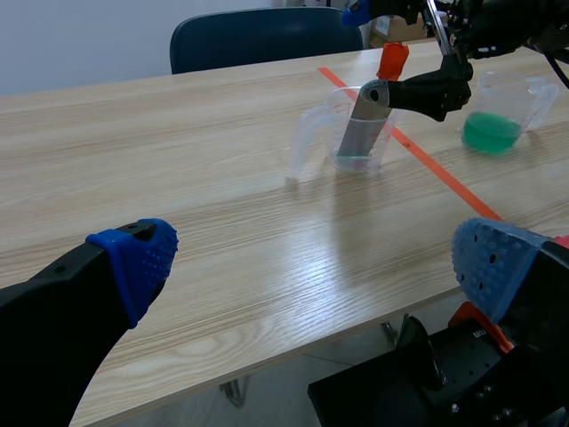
Judging by eye, point 289,203 is 42.2 cm from the camera.
Judging by eye, the tabletop at 178,159 is 47.9 cm from the camera.
Judging by eye, point 355,402 is 48.4 cm from the camera.
